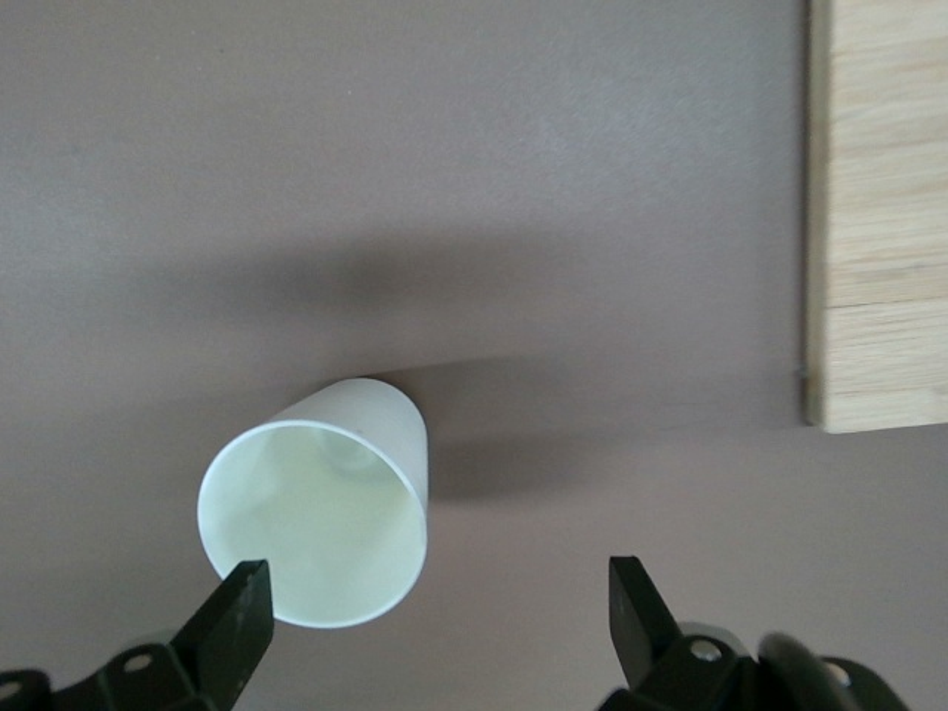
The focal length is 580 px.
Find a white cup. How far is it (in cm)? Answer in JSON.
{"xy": [317, 492], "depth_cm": 24.4}
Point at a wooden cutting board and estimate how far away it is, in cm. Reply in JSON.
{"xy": [877, 240], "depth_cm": 22.0}
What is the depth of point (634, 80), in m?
0.22
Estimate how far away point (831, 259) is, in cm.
22.3
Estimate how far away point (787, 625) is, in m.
0.28
